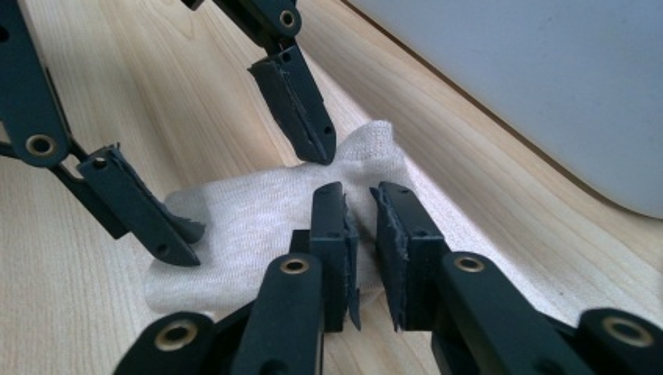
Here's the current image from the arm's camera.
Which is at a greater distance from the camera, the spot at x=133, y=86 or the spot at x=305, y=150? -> the spot at x=133, y=86
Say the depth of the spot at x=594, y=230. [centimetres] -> 13 cm
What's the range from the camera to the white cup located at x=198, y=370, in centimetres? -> no white cup visible
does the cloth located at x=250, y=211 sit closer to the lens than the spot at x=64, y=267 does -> yep
